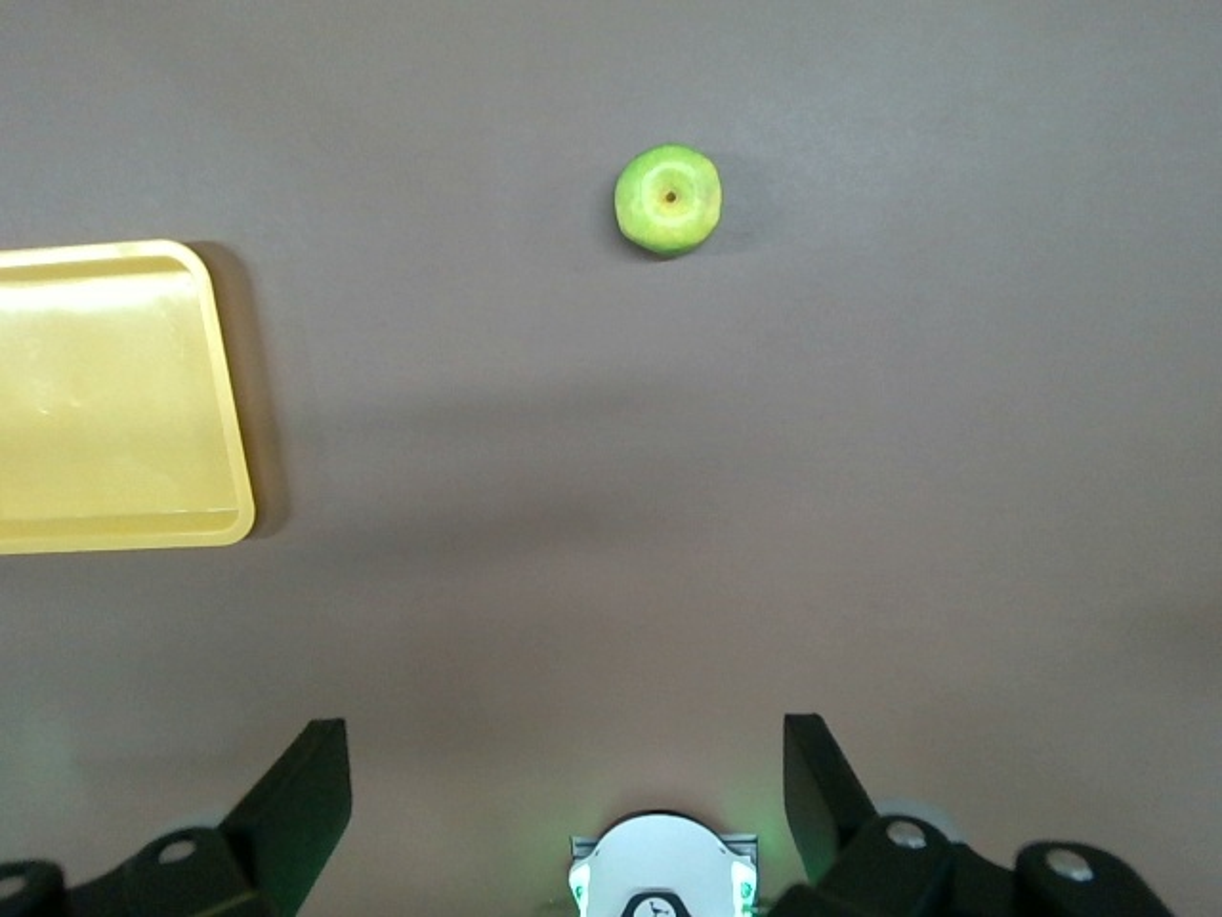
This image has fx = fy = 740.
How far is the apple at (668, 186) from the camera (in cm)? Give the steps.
Actual size ≈ 7.7 cm
Edge pixels: (668, 144), (668, 256)
Size in the image = 256 - 144 = 112 px
Depth = focal length × actual size / size in the image = 740 × 7.7 / 112 = 50.9 cm
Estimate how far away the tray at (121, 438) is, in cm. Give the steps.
Actual size ≈ 26.4 cm
Edge pixels: (115, 244), (127, 548)
Size in the image = √((127 - 115)² + (548 - 244)²) = 304 px
Depth = focal length × actual size / size in the image = 740 × 26.4 / 304 = 64.3 cm
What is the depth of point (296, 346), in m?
0.64
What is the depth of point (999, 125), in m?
0.55
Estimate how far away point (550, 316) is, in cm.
61.1
